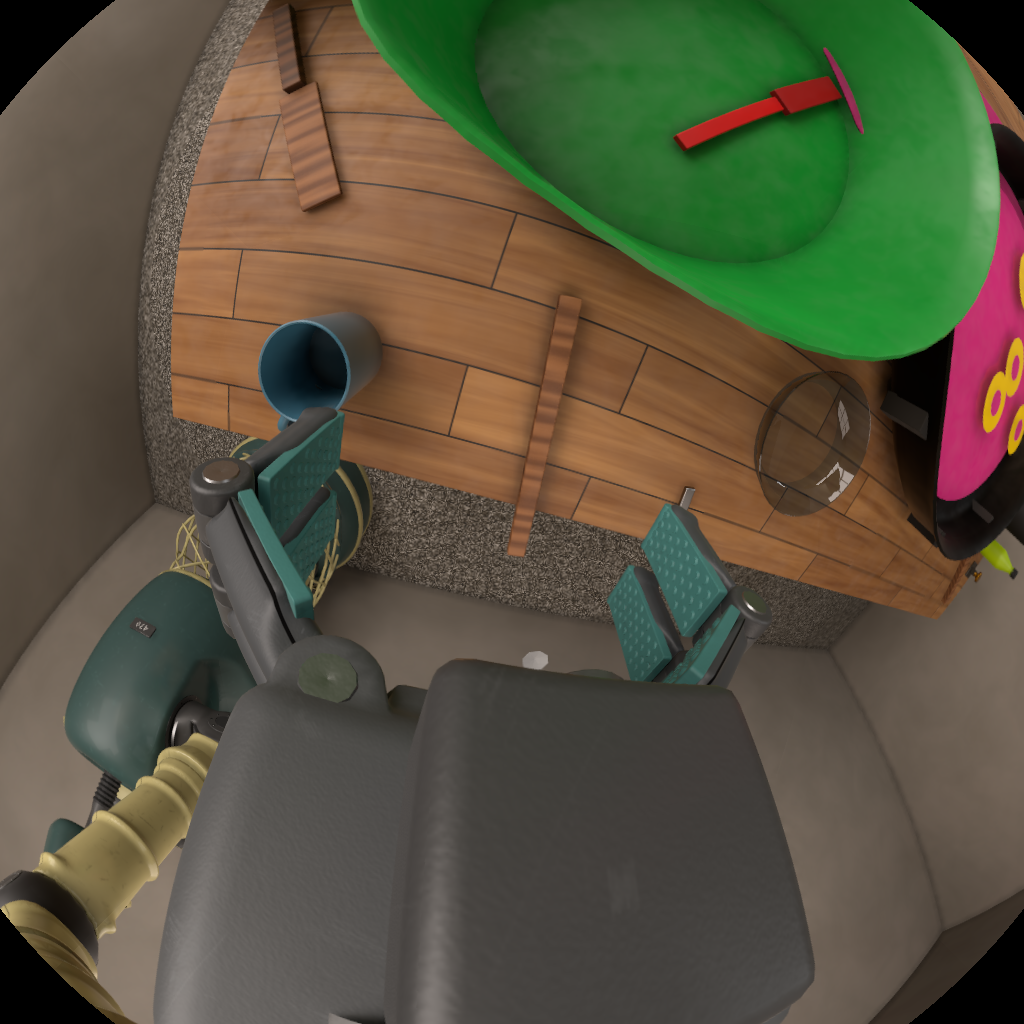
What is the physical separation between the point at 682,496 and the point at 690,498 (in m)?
0.013

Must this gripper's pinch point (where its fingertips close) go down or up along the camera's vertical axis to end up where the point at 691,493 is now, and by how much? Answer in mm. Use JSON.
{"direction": "up", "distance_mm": 28}

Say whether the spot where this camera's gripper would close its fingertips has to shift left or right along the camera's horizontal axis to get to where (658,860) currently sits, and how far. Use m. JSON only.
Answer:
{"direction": "right", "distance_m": 0.016}

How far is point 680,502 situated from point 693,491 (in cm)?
2.4

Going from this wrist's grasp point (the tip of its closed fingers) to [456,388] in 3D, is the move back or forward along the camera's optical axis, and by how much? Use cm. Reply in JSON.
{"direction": "forward", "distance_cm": 29.1}

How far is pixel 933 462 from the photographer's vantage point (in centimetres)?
31.8

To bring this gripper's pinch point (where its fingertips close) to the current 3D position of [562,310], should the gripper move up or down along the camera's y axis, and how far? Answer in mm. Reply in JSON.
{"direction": "up", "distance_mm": 210}

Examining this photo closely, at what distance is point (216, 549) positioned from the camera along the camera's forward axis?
0.203 feet

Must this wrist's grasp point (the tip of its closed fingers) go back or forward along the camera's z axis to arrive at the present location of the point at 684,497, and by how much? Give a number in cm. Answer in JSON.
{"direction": "forward", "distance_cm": 36.3}

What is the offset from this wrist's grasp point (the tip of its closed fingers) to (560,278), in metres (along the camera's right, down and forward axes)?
(0.058, -0.250, 0.225)

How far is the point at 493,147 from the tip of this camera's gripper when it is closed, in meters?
0.187

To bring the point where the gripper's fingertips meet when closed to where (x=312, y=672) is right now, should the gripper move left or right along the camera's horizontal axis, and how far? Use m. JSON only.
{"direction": "left", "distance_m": 0.020}

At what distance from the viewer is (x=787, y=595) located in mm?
1676

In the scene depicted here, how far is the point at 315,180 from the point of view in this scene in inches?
10.81

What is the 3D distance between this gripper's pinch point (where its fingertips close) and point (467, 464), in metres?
0.353

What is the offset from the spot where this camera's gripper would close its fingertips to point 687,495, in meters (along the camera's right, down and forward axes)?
(0.247, -0.025, 0.362)

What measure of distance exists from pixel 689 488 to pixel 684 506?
0.028 metres

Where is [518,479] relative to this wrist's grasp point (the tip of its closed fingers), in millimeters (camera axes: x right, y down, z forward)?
(15, -44, 356)

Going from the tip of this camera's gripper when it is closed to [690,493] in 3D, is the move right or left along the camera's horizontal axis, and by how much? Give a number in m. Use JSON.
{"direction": "right", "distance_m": 0.251}

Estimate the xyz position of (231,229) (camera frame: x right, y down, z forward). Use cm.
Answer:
(-33.8, -34.1, 29.5)
